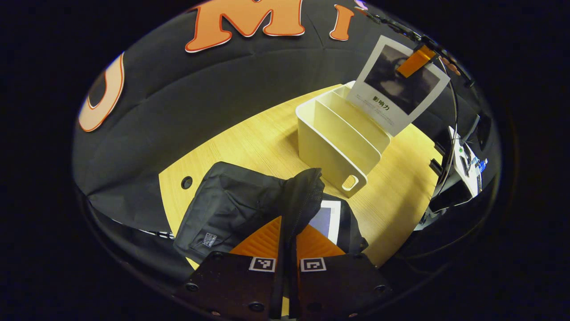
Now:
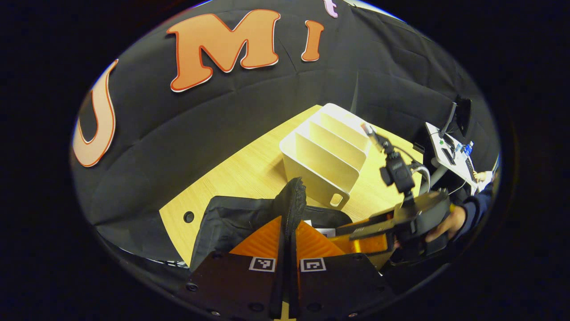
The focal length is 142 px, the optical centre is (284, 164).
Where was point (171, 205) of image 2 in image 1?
[172, 169]
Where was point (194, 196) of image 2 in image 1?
[196, 161]
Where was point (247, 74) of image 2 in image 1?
[269, 41]
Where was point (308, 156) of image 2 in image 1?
[327, 127]
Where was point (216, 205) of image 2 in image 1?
[218, 172]
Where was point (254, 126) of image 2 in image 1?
[271, 93]
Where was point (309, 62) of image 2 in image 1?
[337, 40]
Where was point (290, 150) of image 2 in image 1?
[307, 117]
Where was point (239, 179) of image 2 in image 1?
[247, 146]
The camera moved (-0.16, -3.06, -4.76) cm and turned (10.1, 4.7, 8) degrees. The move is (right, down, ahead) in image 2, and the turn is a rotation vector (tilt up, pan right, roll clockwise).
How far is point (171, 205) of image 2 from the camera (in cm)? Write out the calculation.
Same point in image 1: (172, 169)
Lens distortion: too large to triangulate
Depth by eye ~ 47.7 cm
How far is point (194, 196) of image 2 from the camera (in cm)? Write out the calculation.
Same point in image 1: (196, 161)
Lens distortion: too large to triangulate
Depth by eye ~ 51.1 cm
